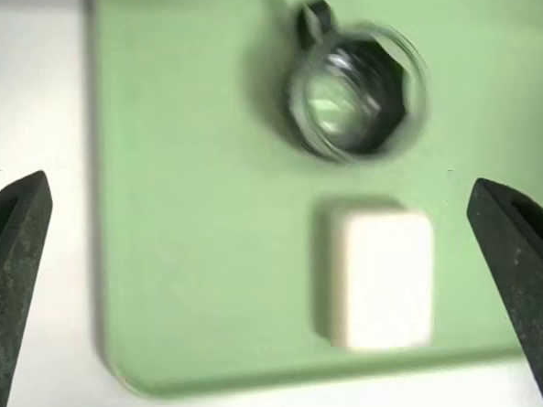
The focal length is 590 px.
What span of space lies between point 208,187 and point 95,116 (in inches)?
3.06

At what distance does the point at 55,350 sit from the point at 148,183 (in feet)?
0.360

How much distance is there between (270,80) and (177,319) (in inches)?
6.14

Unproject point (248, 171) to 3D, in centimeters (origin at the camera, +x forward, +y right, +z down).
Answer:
(36.1, -1.5, -1.9)

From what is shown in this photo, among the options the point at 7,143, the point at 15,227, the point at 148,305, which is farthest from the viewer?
the point at 148,305

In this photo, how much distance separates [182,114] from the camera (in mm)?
347

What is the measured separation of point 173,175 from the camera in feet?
1.133

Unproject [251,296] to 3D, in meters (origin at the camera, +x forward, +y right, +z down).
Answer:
(0.362, -0.013, 0.057)

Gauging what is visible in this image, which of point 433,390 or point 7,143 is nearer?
point 7,143

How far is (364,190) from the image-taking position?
1.271ft

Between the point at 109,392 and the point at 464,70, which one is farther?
the point at 464,70

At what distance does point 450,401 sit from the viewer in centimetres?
41.2

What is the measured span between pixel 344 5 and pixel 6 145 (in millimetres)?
224

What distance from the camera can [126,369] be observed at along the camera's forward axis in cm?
33.7

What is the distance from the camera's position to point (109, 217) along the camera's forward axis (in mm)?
333

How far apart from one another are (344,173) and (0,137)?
20.8 centimetres

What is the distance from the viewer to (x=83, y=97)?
0.329m

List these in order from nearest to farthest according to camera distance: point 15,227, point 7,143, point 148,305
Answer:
point 15,227 < point 7,143 < point 148,305

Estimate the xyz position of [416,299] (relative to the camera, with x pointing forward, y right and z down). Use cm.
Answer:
(36.8, 8.6, 5.8)

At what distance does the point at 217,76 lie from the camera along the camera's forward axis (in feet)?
1.162

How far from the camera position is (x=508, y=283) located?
0.118 m

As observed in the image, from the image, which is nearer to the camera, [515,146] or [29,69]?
[29,69]

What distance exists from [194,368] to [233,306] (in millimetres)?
44
